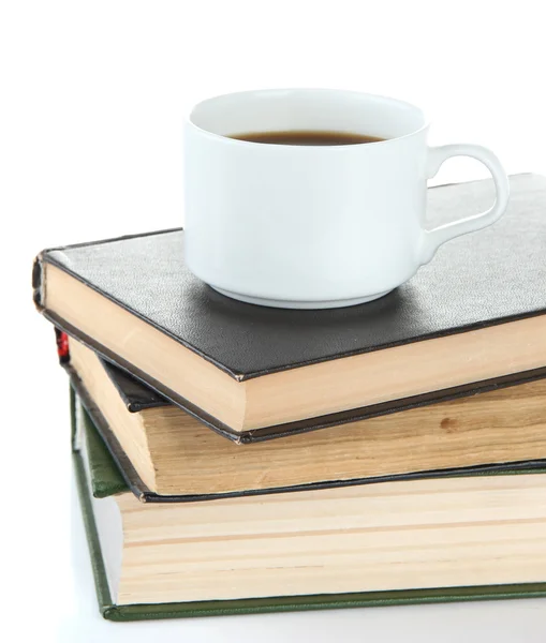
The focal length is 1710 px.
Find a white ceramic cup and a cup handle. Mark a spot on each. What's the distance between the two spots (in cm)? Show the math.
White ceramic cup: at (316, 198), depth ≈ 54.2 cm
Cup handle: at (469, 221), depth ≈ 58.0 cm
Offset across the image ≈ 5.3 cm
Depth offset = 58.0 - 54.2 = 3.8 cm
Total distance = √(offset across the image² + depth offset²) = √(5.3² + 3.8²) = 6.5 cm
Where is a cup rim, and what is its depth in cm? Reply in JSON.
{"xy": [307, 89], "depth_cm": 59.8}
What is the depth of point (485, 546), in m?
0.579
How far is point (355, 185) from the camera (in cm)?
54.4
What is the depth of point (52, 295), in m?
0.611
